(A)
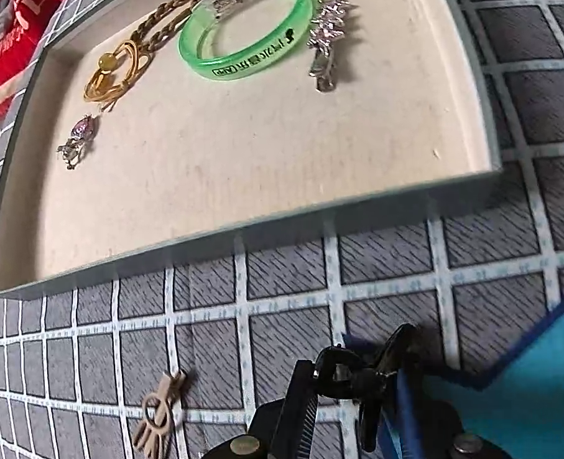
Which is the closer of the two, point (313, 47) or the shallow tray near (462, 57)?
shallow tray near (462, 57)
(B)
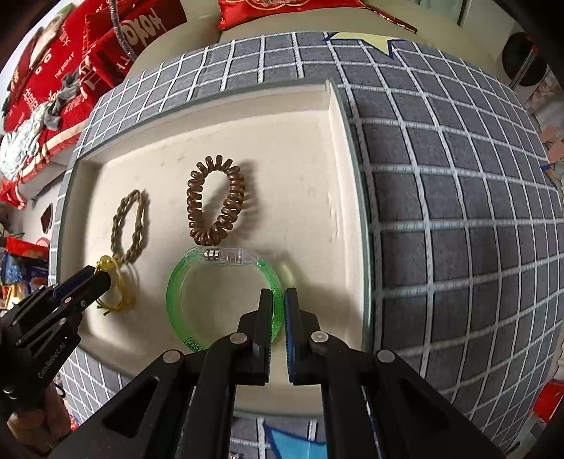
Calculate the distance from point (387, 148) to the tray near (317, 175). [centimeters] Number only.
6.1
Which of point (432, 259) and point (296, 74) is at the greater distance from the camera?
point (296, 74)
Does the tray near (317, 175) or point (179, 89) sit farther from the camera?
point (179, 89)
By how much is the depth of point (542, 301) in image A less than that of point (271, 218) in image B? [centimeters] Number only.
3.5
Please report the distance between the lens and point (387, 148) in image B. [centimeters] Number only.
13.8
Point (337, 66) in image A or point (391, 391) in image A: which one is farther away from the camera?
point (337, 66) in image A
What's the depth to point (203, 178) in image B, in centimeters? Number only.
14.2
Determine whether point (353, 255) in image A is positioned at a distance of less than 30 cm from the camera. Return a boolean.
True
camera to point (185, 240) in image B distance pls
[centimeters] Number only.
15.1
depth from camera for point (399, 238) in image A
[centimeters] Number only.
13.5
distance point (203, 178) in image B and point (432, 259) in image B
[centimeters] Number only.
17.0
